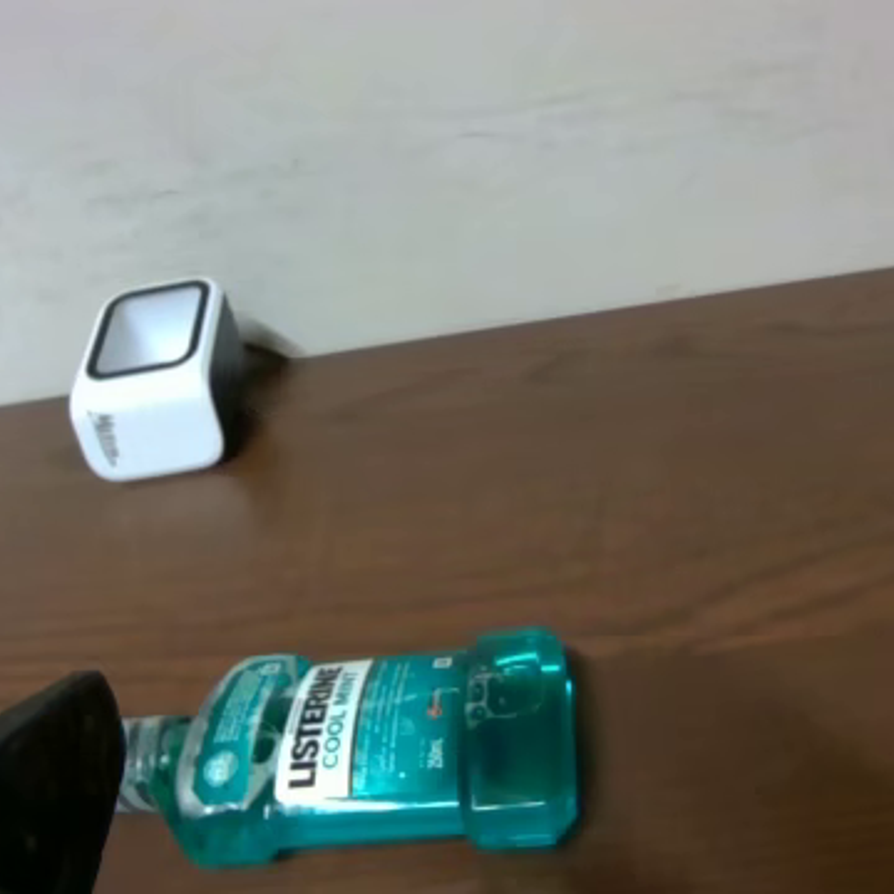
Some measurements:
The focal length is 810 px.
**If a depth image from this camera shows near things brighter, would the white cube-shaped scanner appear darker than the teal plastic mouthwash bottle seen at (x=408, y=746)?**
yes

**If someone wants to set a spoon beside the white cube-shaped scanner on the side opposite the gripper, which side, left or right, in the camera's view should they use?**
left

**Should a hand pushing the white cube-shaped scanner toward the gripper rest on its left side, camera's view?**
yes

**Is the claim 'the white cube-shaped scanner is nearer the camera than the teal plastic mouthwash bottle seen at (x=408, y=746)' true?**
no

